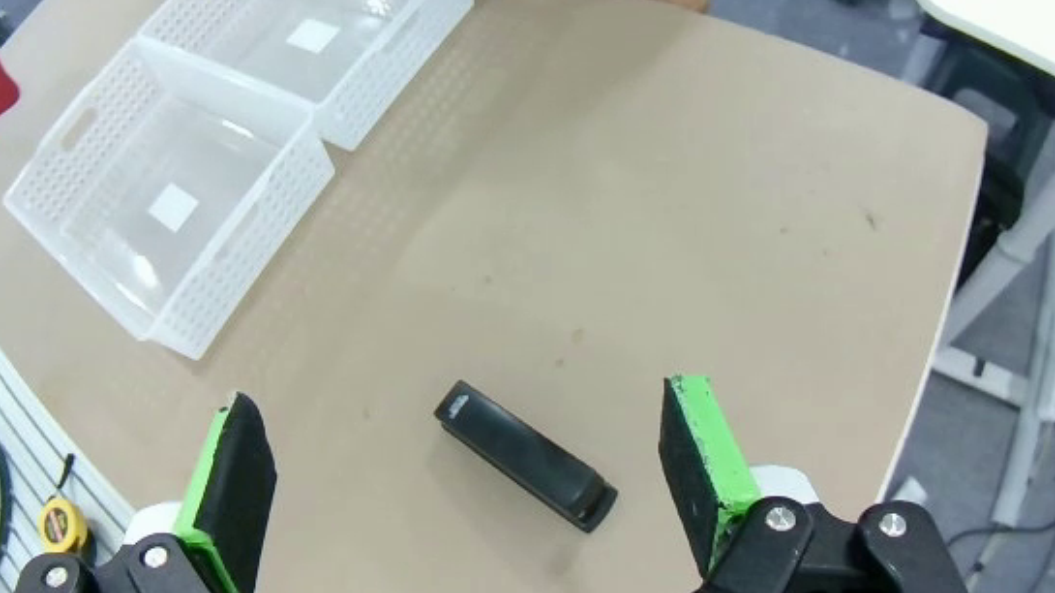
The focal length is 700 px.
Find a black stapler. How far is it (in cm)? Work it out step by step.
Location: (523, 454)
Opposite edges: (444, 397), (606, 513)
Size in the image = √((606 − 444)² + (513 − 397)²) = 199 px
True size ≈ 11.9 cm
Distance = focal length × true size / size in the image = 700 × 11.9 / 199 = 41.9 cm
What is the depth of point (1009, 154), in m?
1.21
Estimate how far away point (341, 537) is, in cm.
41.8
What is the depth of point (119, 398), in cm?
49.6
